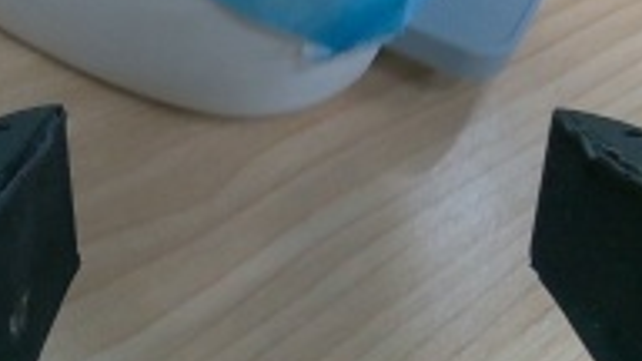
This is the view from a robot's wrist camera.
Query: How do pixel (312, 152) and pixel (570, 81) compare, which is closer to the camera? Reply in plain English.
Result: Comparing how far pixel (312, 152) and pixel (570, 81) are from the camera, the nearer is pixel (312, 152).
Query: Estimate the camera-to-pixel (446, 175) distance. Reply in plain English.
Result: In this image, the depth of pixel (446, 175) is roughly 20 centimeters.
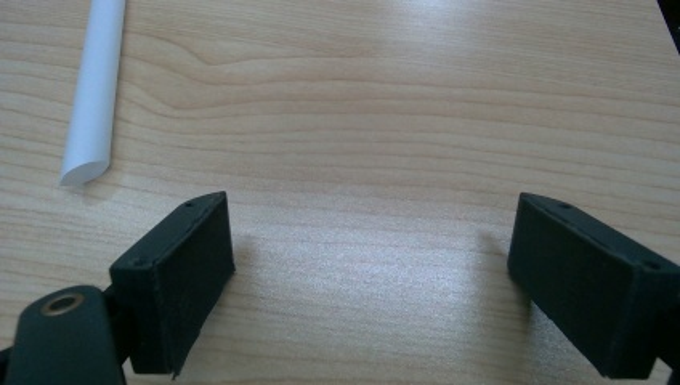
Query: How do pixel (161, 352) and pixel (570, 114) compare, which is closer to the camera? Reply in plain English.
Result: Comparing how far pixel (161, 352) and pixel (570, 114) are from the camera, the nearer is pixel (161, 352).
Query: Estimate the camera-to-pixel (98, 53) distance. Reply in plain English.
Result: In this image, the depth of pixel (98, 53) is roughly 13 centimeters.
